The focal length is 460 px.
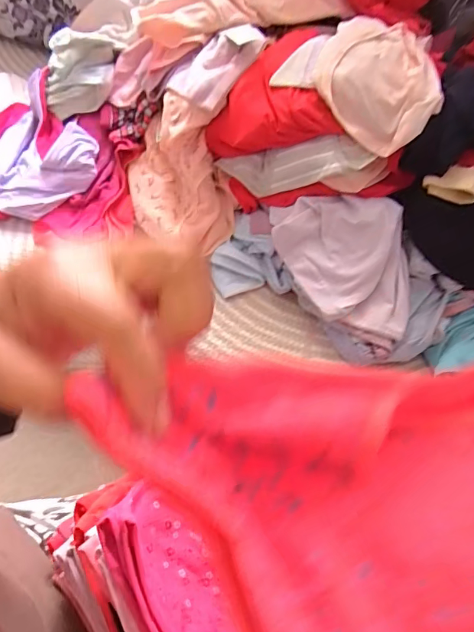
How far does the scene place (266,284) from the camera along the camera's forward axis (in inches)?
24.54

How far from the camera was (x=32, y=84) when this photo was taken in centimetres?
71.0

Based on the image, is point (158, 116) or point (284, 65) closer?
point (284, 65)

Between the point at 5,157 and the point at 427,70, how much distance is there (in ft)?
1.823

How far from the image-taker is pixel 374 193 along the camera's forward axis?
56.2cm

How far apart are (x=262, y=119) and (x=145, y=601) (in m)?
0.496

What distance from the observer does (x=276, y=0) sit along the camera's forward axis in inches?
24.12

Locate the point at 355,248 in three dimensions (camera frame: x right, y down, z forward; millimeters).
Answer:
(141, -80, 552)

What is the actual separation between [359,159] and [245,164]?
14.6 cm

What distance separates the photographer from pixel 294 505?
19.3 centimetres

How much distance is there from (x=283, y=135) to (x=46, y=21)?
21.94 inches

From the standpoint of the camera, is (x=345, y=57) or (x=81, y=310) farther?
(x=345, y=57)

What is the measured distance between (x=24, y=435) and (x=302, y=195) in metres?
0.652

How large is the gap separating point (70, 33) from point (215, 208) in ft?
1.099

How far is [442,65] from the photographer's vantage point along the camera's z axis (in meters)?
0.576

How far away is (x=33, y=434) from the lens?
846 millimetres

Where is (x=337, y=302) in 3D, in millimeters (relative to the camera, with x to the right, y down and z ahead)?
(120, -16, 554)

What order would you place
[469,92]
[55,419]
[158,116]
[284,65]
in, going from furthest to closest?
[158,116]
[284,65]
[469,92]
[55,419]

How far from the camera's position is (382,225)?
546 mm

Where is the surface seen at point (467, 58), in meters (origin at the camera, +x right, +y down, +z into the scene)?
(0.279, -0.311, 0.561)

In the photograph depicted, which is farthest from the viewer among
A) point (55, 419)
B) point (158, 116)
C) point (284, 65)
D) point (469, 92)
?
point (158, 116)

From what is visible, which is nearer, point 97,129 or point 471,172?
point 471,172

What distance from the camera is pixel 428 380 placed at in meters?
0.255
